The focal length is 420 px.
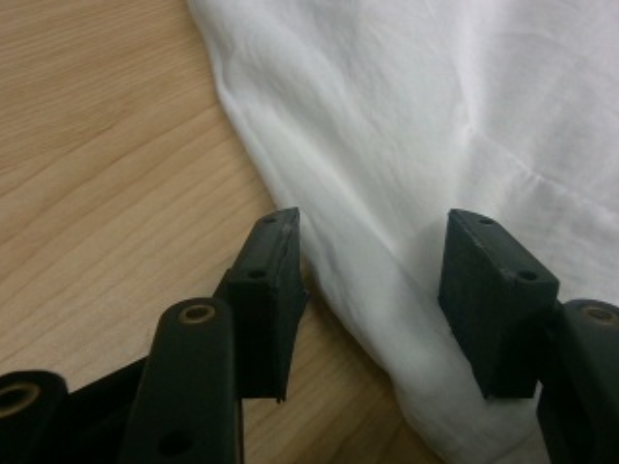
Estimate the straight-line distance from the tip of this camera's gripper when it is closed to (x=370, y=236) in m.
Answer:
0.008

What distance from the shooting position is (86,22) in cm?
17.2

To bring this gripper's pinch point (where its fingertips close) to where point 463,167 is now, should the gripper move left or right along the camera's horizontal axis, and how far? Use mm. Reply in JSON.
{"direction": "right", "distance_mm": 30}

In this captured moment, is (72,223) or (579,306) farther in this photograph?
(72,223)

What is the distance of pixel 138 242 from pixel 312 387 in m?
0.068

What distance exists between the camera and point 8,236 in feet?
0.422

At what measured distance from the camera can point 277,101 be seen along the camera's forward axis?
136 mm

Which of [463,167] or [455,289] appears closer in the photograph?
[455,289]

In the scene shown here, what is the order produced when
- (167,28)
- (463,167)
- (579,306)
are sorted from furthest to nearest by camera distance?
1. (167,28)
2. (463,167)
3. (579,306)

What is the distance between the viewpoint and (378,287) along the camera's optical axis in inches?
3.92

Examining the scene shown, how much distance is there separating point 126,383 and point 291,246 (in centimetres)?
4.0

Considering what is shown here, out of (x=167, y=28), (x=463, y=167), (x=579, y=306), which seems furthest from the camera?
(x=167, y=28)

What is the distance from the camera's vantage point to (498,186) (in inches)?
4.81

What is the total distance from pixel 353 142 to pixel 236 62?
54mm

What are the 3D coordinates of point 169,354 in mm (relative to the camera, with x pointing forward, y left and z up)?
(62, 20, -18)

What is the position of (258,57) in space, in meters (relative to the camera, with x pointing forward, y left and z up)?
(0.143, 0.017, 0.059)

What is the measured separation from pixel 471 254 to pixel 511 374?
2.3 centimetres

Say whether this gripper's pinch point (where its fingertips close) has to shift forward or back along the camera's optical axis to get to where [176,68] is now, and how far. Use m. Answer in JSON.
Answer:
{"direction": "forward", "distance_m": 0.048}

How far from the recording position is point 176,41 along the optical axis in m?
0.168

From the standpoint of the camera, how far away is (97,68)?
16.0cm

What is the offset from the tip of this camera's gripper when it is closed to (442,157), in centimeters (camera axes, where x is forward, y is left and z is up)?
(1.0, -2.3, 3.0)

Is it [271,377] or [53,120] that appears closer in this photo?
[271,377]

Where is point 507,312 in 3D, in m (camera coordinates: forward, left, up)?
(0.069, -0.034, -0.014)

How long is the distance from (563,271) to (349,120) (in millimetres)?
74

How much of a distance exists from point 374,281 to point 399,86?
0.068 meters

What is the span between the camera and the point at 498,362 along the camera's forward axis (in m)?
0.072

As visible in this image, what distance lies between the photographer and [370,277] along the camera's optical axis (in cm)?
10.1
